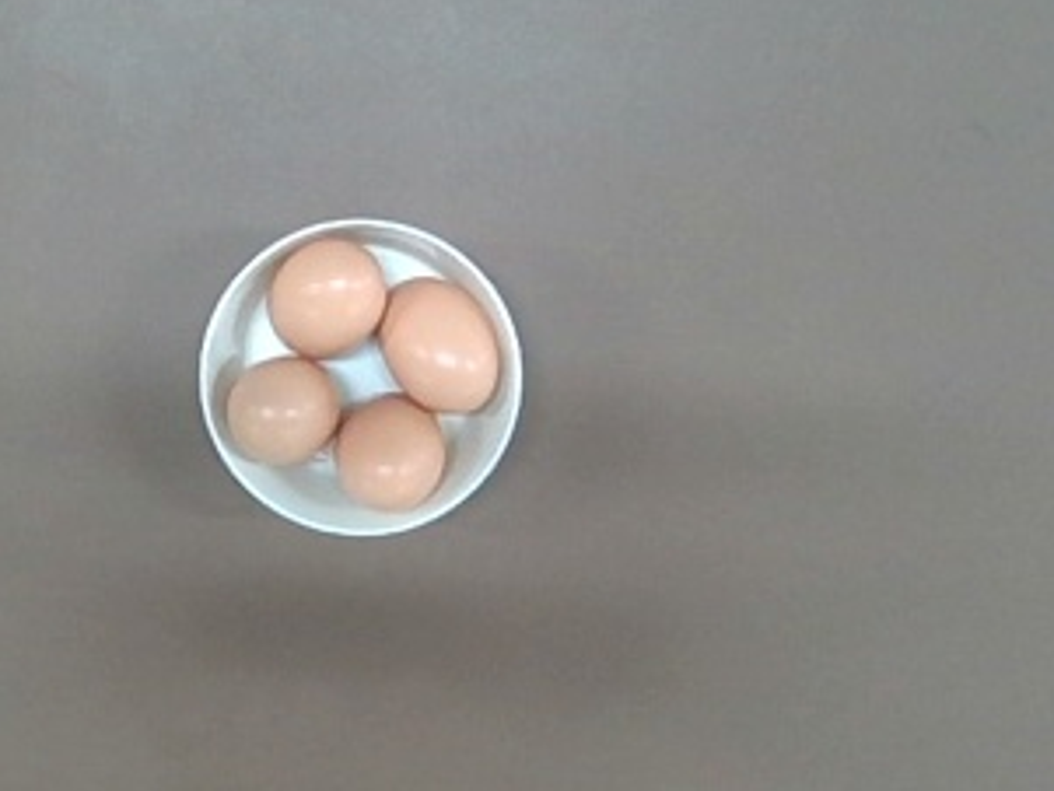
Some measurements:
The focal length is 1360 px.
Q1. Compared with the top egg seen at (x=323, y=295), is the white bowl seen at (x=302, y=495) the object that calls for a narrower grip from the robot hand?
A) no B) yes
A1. A

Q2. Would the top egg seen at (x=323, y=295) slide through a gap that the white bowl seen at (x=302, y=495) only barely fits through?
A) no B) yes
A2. B

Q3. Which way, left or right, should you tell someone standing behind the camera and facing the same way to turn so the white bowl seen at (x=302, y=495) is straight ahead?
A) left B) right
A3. A

